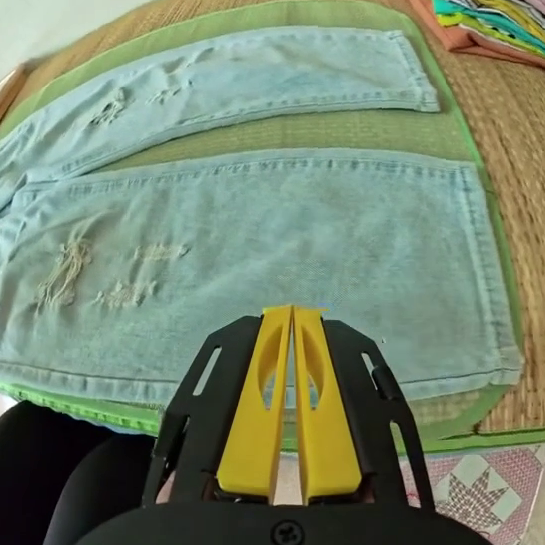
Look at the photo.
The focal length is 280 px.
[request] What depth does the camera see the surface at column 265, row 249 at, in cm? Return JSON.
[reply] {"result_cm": 28.3}
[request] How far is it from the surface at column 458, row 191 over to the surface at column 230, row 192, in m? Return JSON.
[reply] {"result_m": 0.257}
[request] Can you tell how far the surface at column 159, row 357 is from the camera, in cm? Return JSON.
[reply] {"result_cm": 26.3}
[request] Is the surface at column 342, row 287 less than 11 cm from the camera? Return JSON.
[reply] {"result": false}
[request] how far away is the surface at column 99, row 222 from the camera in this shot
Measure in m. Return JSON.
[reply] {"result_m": 0.352}
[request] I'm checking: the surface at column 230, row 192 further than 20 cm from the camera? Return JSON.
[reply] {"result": true}
